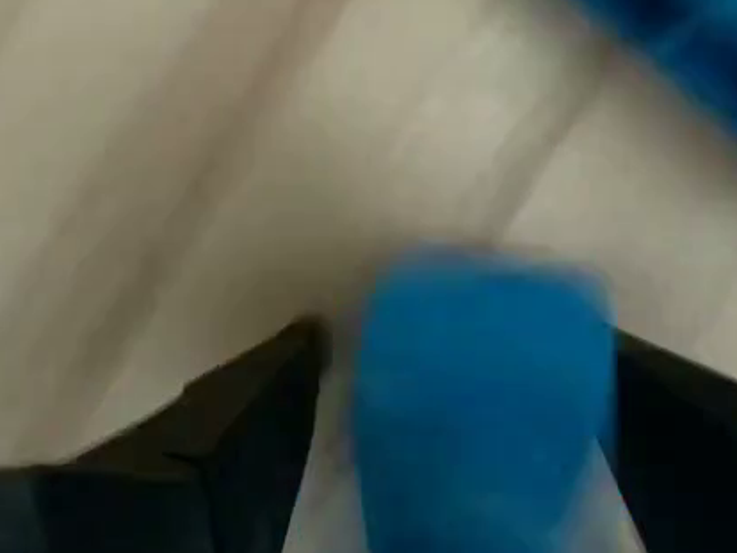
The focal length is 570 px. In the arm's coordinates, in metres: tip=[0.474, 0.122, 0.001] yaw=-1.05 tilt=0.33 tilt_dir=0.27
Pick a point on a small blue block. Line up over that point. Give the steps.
Small blue block: pixel (479, 390)
Where the gripper would land: (450, 342)
Gap right in the image: about 0.001 m
Gap up in the image: about -0.003 m
Image right, in the arm's axes = (cos(yaw), sin(yaw)) = (cos(-1.05), sin(-1.05)) = (0.498, -0.867)
Image up, in the arm's axes = (-sin(yaw), cos(yaw)) = (0.867, 0.498)
Move = gap right * image right + gap up * image up = 0.001 * (0.498, -0.867) + (-0.003) * (0.867, 0.498) = (-0.002, -0.002) m
New position = tip + move = (0.474, 0.122) + (-0.002, -0.002) = (0.472, 0.120) m
Length of the move = sqrt((-0.002)^2 + (-0.002)^2) = 0.003 m
Lined up to begin with (within 0.02 m)? 0.003 < 0.02, so yes
